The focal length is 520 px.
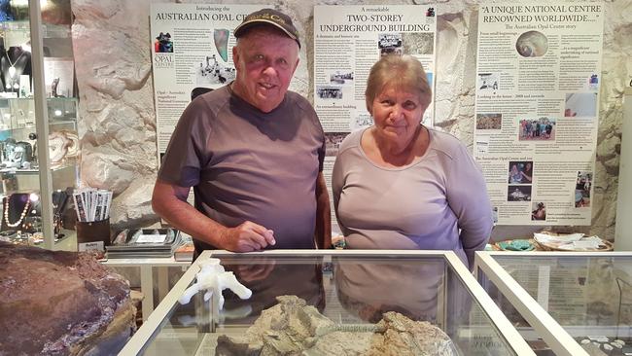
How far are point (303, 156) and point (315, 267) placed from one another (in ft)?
1.85

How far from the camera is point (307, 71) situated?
10.3ft

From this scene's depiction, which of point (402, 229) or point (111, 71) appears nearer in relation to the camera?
point (402, 229)

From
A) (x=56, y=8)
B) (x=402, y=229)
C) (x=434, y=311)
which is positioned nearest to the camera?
(x=434, y=311)

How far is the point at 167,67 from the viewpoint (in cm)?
308

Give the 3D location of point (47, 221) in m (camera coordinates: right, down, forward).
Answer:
(-1.34, 0.22, 2.59)

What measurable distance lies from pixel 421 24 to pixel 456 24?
0.21 m

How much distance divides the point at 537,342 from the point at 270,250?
736mm

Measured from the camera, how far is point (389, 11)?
9.96ft

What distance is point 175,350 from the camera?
0.99 m

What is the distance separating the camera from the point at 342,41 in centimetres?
306

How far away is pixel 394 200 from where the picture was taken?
65.0 inches

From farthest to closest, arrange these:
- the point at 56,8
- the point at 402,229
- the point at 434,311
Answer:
1. the point at 56,8
2. the point at 402,229
3. the point at 434,311

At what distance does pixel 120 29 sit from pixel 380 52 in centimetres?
154

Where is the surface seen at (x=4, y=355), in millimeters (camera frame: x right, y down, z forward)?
(-539, 307, 900)

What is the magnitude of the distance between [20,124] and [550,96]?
2.91 meters

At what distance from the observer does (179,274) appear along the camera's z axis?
1320mm

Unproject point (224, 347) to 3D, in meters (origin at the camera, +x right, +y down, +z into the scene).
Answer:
(-0.19, 0.35, 1.06)

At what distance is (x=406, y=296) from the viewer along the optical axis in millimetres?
1188

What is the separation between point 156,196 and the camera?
1768mm

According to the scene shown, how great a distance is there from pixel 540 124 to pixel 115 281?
2.69 m
